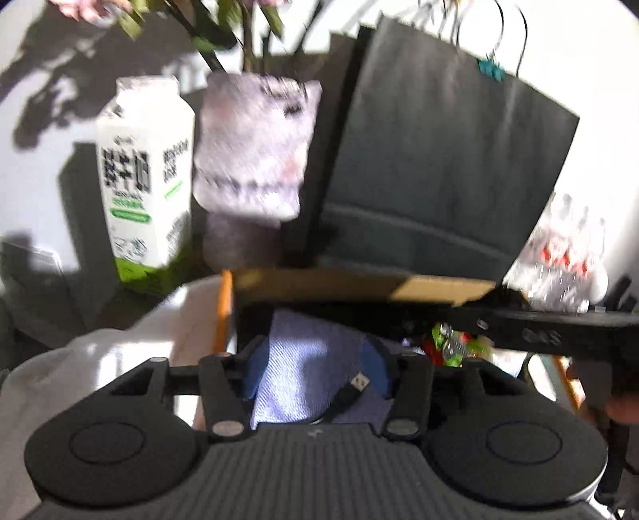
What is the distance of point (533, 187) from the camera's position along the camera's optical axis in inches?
10.36

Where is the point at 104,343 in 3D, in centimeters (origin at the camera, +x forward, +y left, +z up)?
(17.7, 15.9, -5.7)

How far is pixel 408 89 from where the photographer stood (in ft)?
0.768

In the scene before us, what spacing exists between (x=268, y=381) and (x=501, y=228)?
0.297 meters

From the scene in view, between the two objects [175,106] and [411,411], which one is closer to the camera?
[411,411]

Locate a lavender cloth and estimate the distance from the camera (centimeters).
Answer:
[304, 360], 22.2 centimeters

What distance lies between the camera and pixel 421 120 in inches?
9.86

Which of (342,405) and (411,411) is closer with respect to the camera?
(411,411)

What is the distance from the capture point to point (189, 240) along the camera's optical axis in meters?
0.326

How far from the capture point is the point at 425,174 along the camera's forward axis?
280 mm

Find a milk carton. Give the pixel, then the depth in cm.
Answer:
(144, 180), 22.3 cm

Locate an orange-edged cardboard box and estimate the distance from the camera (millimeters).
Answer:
[360,286], 252 millimeters

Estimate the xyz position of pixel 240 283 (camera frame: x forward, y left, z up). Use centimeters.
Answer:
(22.5, 5.9, -1.2)

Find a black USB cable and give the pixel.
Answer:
(348, 394)

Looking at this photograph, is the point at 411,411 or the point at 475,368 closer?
the point at 411,411

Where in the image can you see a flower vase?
[252,148]

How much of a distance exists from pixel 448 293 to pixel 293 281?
15.4cm

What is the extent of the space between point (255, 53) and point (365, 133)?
0.426ft

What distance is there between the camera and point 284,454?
51 mm

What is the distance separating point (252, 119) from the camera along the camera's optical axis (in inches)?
9.33

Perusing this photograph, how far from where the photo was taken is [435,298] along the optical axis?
0.895ft

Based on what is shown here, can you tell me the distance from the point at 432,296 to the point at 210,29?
321 mm
